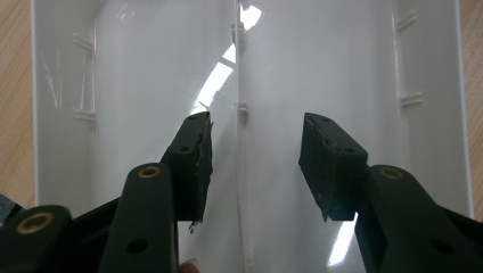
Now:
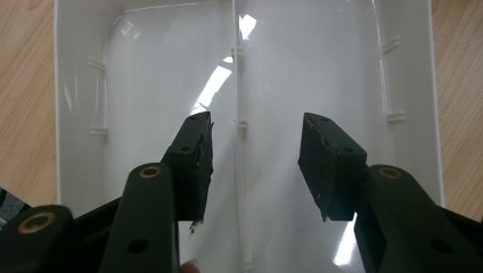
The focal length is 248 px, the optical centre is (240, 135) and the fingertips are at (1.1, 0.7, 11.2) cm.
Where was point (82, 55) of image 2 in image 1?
[66, 31]
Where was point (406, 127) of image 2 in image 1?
[423, 111]
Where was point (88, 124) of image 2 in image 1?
[72, 108]
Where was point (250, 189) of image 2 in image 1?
[251, 184]
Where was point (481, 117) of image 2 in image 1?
out of view
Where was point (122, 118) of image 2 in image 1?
[112, 104]
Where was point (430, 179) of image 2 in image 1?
[452, 167]
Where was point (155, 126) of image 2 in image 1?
[149, 115]
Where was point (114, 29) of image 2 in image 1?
[103, 6]
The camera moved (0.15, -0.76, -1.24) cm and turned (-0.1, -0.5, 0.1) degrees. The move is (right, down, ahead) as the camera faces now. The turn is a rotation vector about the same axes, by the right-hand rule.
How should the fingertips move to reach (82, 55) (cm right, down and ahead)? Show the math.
Same point in image 1: (66, 31)
Lens distortion: small
Without the rotation = (66, 31) rotated by (0.1, 0.5, -0.1) degrees = (69, 31)
Parallax in y = 31 − 55 = -24 px
Pixels from centre = 31 − 135 = -104 px
Depth = (focal length × move down − pixels from centre × move ahead) / parallax = (248 × (-0.76) − (-104) × (-1.24)) / (-24) = (-188.48 − 128.96) / (-24) = -317.44 / (-24) = 13.2 cm
Right of the camera ≈ -8.5 cm
Down from the camera ≈ -4.4 cm
From the fingertips = (right, down, depth) − fingertips = (-8.5, -4.4, 13.2) − (1.1, 0.7, 11.2) = (-9.6, -5.1, 2.0) cm
Is that point where the fingertips would close? no
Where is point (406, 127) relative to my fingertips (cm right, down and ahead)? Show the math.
Same point in image 1: (423, 111)
Lens distortion: small, but the parallax is too slight for a reliable depth
Estimated depth ≈ 12.9 cm
Right of the camera = (x − centre x) × depth / focal length = (406 − 240) × 12.9 / 248 = 8.6 cm
Down from the camera = (y − centre y) × depth / focal length = (127 − 135) × 12.9 / 248 = -0.4 cm
From the fingertips = (right, down, depth) − fingertips = (8.6, -0.4, 12.9) − (1.1, 0.7, 11.2) = (7.5, -1.1, 1.7) cm
Is that point where the fingertips would close? no
